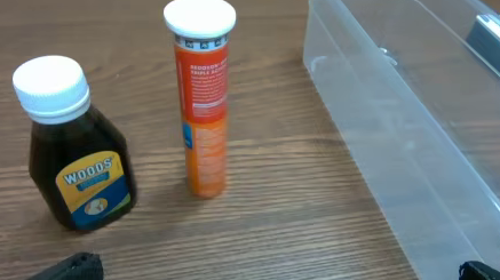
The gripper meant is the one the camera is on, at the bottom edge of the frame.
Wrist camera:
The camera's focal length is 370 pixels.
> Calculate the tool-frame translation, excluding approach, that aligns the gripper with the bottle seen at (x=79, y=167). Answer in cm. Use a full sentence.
It's 10.6 cm to the left and 2.6 cm down in the gripper's frame.
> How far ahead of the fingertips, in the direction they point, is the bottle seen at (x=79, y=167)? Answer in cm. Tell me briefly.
10.1 cm more.
